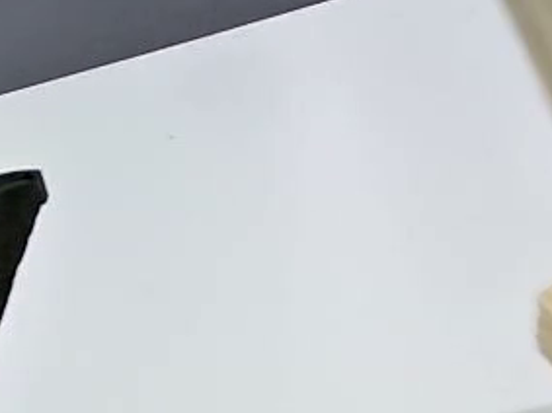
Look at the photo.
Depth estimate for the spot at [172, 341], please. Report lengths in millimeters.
around 268 mm
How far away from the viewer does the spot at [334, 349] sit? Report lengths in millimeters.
around 231 mm
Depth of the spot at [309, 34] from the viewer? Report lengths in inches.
around 17.8 in
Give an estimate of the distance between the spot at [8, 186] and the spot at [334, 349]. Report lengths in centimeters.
around 15.4 cm
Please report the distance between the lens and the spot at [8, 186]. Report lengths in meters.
around 0.104 m
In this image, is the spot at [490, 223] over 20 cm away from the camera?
yep
